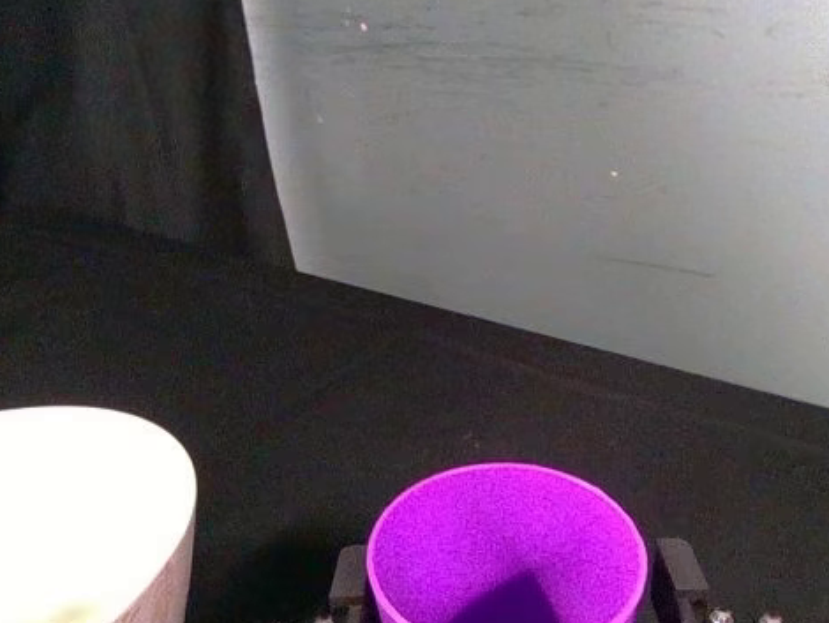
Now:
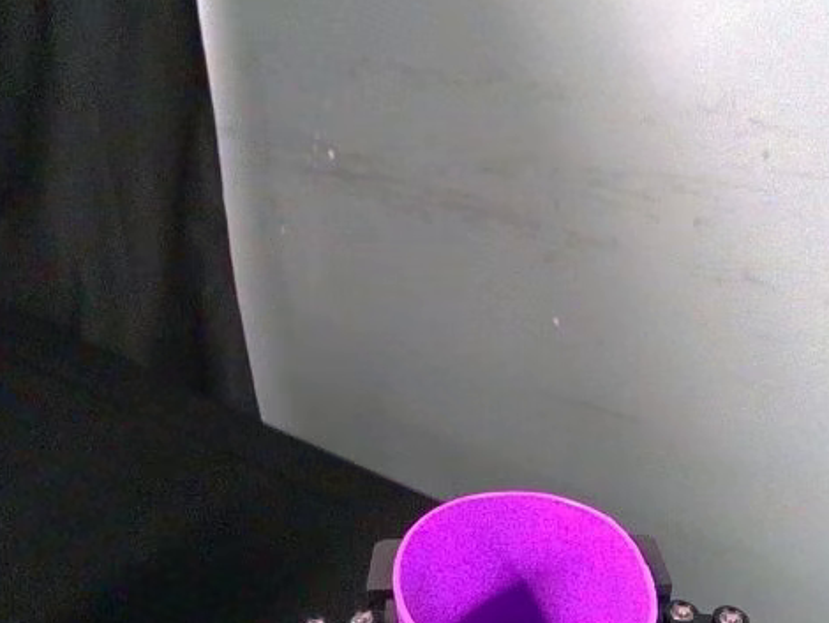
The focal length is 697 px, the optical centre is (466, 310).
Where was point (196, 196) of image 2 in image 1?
[227, 84]
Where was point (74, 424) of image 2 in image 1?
[107, 280]
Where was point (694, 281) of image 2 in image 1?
[768, 100]
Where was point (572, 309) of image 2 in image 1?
[631, 156]
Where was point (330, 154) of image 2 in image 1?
[362, 27]
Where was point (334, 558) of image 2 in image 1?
[380, 369]
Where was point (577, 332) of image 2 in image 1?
[638, 182]
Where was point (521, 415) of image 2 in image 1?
[581, 287]
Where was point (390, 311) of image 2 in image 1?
[435, 192]
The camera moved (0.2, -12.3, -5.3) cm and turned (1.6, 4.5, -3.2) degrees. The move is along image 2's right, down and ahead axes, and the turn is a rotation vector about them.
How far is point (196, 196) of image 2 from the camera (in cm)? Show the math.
Match in image 1: (227, 84)
Lens distortion: small
Without the rotation = (227, 84) rotated by (-1.6, -4.5, 3.2) degrees = (179, 84)
Parallax in y = 84 - 196 = -112 px
Pixels from centre = 84 - 310 = -226 px
Depth = (focal length × move down - pixels from centre × move ahead) / parallax = (697 × (-12.3) - (-226) × (-5.3)) / (-112) = (-8573.1 - 1197.8) / (-112) = -9770.9 / (-112) = 87.2 cm
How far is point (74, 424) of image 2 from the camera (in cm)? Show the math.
Match in image 1: (107, 280)
Lens distortion: small
Without the rotation = (107, 280) rotated by (-1.6, -4.5, 3.2) degrees = (37, 276)
Parallax in y = 276 - 424 = -148 px
Pixels from centre = 276 - 310 = -34 px
Depth = (focal length × move down - pixels from centre × move ahead) / parallax = (697 × (-12.3) - (-34) × (-5.3)) / (-148) = (-8573.1 - 180.2) / (-148) = -8753.3 / (-148) = 59.1 cm
